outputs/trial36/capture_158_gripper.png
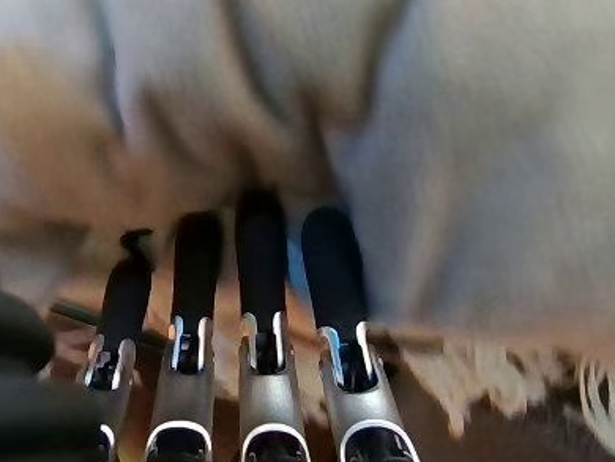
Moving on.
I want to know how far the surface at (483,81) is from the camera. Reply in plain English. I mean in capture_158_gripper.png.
The surface at (483,81) has a depth from the camera of 8.3 centimetres.
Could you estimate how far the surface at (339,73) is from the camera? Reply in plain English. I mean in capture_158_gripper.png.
The surface at (339,73) sits 8.4 centimetres from the camera.
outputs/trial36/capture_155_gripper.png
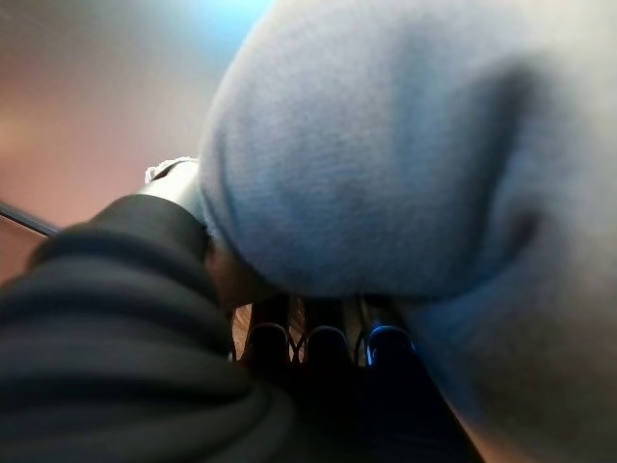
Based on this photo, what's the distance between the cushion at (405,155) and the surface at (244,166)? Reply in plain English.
Measured in 3D, the distance from the cushion at (405,155) to the surface at (244,166) is 3.9 centimetres.
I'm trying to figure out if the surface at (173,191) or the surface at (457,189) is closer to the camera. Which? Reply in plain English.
Looking at the surface at (173,191) and the surface at (457,189), the camera sits closer to the surface at (457,189).
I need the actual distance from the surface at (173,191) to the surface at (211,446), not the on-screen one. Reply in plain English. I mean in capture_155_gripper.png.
A straight line from the surface at (173,191) to the surface at (211,446) would be 6.5 centimetres long.
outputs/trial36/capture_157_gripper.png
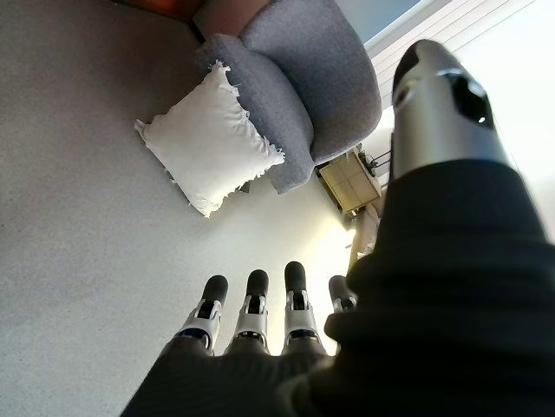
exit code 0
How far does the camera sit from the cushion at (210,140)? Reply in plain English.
Looking through the camera, the cushion at (210,140) is about 84.5 centimetres away.
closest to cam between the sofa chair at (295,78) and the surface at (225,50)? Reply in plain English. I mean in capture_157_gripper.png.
Checking the sofa chair at (295,78) against the surface at (225,50), the one with less depth is the surface at (225,50).
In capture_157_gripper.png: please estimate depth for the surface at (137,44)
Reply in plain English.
The range from the camera to the surface at (137,44) is 106.7 centimetres.
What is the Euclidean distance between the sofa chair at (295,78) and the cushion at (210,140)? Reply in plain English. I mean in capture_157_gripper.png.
The straight-line distance between the sofa chair at (295,78) and the cushion at (210,140) is 72.3 centimetres.
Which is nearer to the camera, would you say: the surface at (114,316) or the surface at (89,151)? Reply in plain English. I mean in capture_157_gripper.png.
Between the surface at (114,316) and the surface at (89,151), the one closer to the camera is the surface at (114,316).
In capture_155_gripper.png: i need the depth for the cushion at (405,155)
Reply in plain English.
From where the picture was taken, the cushion at (405,155) is about 5.8 centimetres away.
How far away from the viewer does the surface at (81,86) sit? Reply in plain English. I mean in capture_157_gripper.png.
Measured from the camera, the surface at (81,86) is 80.0 centimetres away.
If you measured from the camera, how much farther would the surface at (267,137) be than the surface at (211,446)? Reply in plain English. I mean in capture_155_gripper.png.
From the camera, the surface at (267,137) is more distant than the surface at (211,446) by 2.2 centimetres.
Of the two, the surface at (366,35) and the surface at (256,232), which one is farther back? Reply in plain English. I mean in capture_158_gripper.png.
Comparing how far the surface at (366,35) and the surface at (256,232) are from the camera, the farther is the surface at (256,232).
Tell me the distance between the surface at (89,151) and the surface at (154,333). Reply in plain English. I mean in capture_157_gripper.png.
A string stretched from the surface at (89,151) to the surface at (154,333) would measure 53.3 centimetres.
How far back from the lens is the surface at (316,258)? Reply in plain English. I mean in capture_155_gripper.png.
The camera sees the surface at (316,258) at a depth of 7.5 centimetres.
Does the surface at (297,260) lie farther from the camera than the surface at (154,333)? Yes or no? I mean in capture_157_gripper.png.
yes
